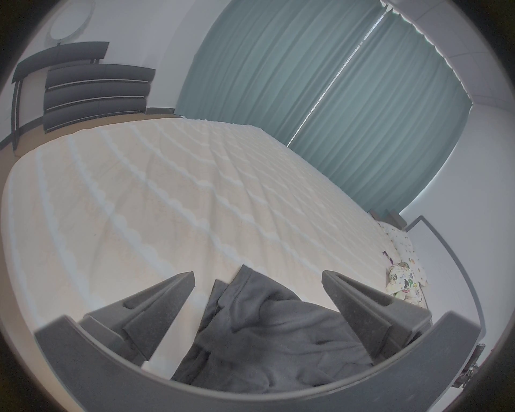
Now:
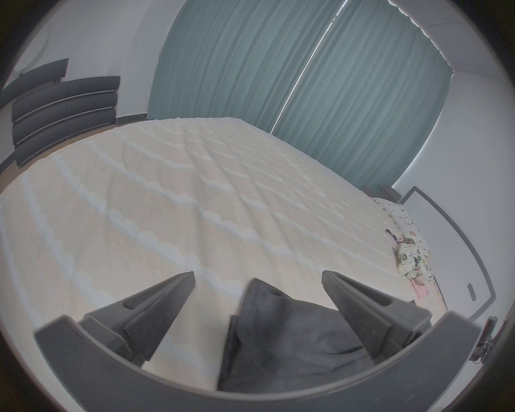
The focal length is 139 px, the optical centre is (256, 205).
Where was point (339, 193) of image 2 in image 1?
[340, 209]
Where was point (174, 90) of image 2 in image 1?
[203, 92]
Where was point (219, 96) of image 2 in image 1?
[244, 104]
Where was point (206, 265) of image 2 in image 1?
[212, 229]
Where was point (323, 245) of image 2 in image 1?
[310, 243]
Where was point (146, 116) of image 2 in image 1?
[173, 111]
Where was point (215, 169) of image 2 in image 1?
[231, 168]
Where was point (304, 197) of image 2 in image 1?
[303, 204]
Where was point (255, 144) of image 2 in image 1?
[269, 153]
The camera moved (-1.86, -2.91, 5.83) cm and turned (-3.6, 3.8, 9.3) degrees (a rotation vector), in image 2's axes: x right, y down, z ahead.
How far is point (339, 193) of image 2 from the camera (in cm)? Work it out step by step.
Match in image 1: (340, 209)
Lens distortion: too large to triangulate
Depth by eye ≈ 60.9 cm
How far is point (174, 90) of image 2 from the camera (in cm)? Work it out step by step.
Match in image 1: (203, 92)
Lens distortion: too large to triangulate
Depth by eye ≈ 124.7 cm
